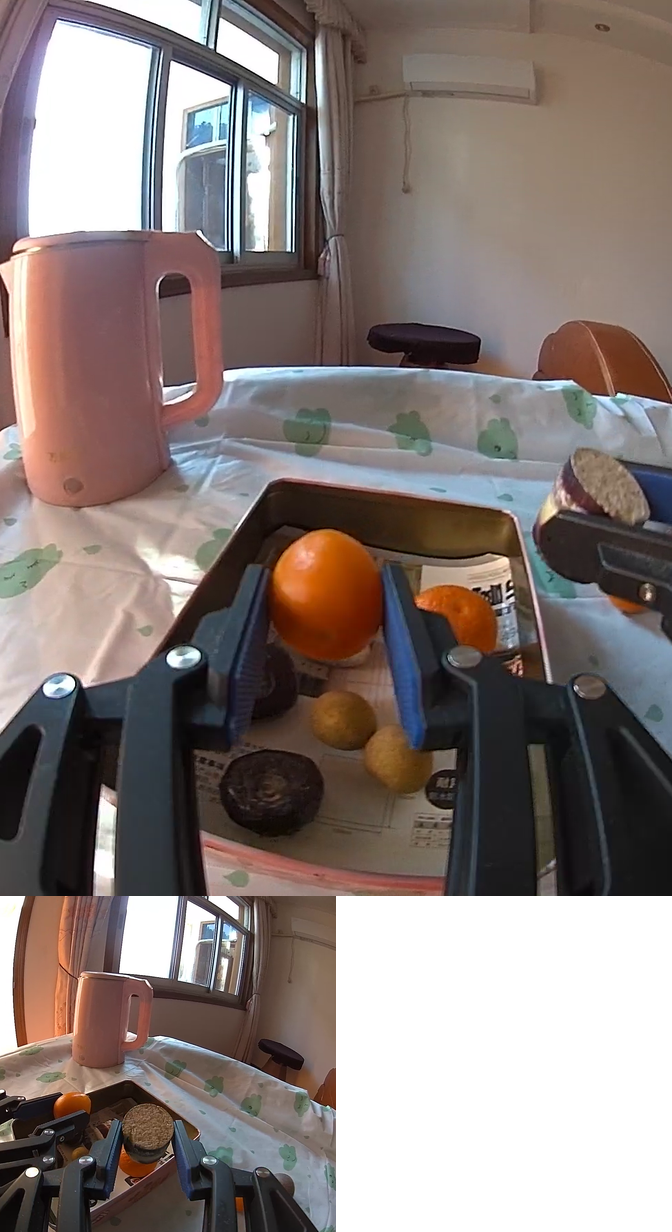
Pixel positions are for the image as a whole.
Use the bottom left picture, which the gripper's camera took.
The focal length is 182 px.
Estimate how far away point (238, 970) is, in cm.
168.8
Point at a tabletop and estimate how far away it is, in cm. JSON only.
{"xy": [247, 1108], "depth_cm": 32.5}
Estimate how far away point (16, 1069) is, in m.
0.341
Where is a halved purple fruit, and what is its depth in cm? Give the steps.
Location: (148, 1132)
Edge pixels: (123, 1135), (173, 1131)
Apparent span = √((173 − 123)² + (1135 − 1131)²) = 50 px
Physical span ≈ 3.0 cm
Depth = focal length × physical span / apparent span = 182 × 3.0 / 50 = 10.9 cm
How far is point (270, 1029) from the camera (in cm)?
191.4
